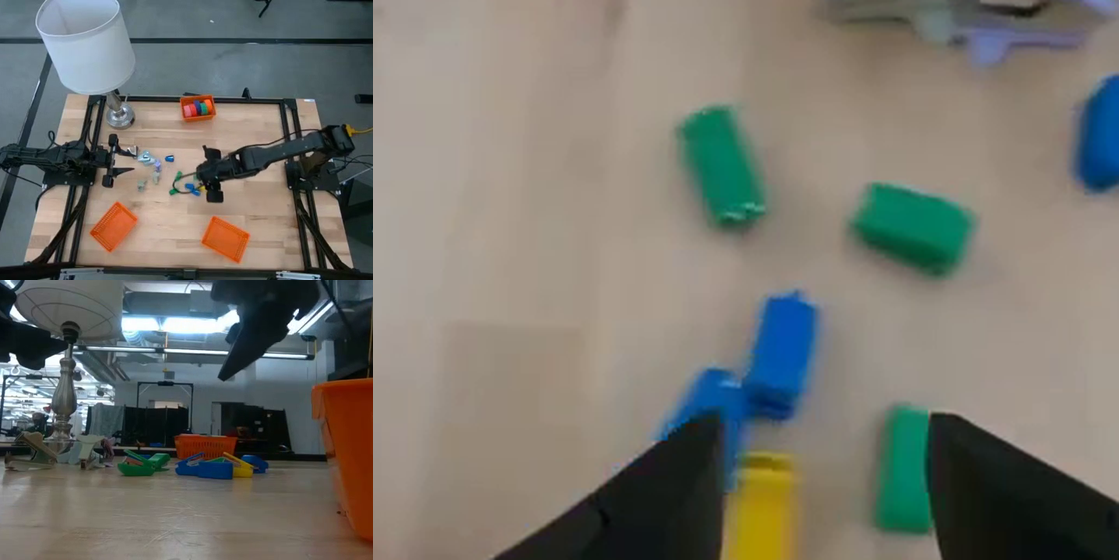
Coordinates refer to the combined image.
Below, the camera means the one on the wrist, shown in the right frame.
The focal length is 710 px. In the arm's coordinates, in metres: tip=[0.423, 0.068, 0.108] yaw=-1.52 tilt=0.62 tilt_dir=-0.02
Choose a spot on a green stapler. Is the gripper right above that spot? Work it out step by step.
Green stapler: at (903, 470)
Where the gripper would land: (789, 480)
Gap right in the image ≈ 0.035 m
Gap up in the image ≈ 0.004 m
Image right, in the arm's axes = (cos(yaw), sin(yaw)) = (cos(-1.52), sin(-1.52)) = (0.051, -0.999)
Image up, in the arm's axes = (-sin(yaw), cos(yaw)) = (0.999, 0.051)
Move = gap right · image right + gap up · image up = 0.035 · (0.051, -0.999) + 0.004 · (0.999, 0.051) = (0.006, -0.035) m
Goal = tip + move = (0.423, 0.068) + (0.006, -0.035) = (0.429, 0.033) m
Length of the move = √(0.006² + (-0.035)²) = 0.036 m
Lined up (within 0.02 m)? 0.036 ≥ 0.02, so no
